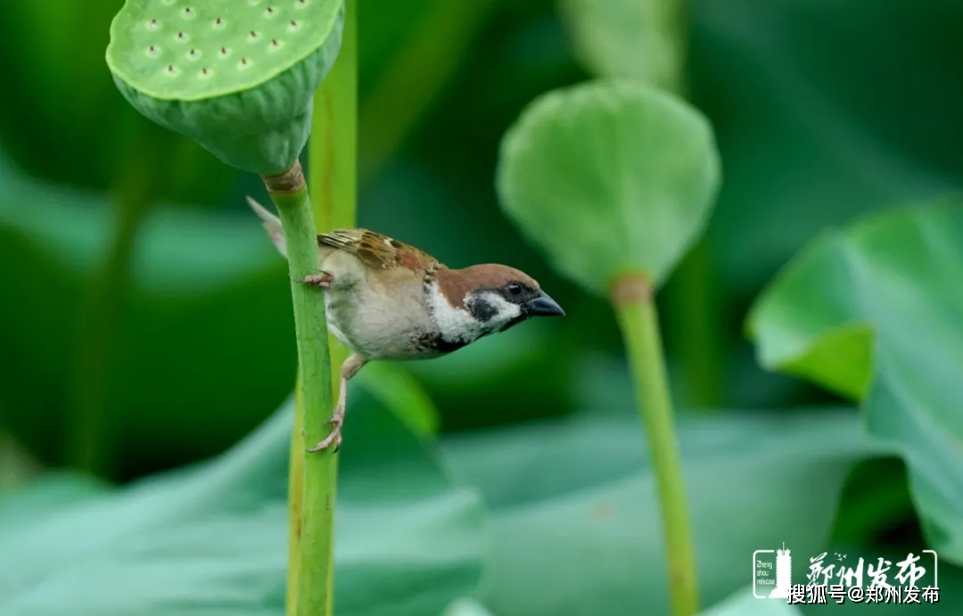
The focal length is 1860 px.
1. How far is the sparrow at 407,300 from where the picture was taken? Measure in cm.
Around 68.5 cm.
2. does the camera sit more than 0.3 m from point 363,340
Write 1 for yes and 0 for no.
1
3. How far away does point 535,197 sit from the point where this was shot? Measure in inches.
I'd say 38.2 in.
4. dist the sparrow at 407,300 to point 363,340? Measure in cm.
The distance is about 2.7 cm.
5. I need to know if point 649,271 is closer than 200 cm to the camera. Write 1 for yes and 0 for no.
1
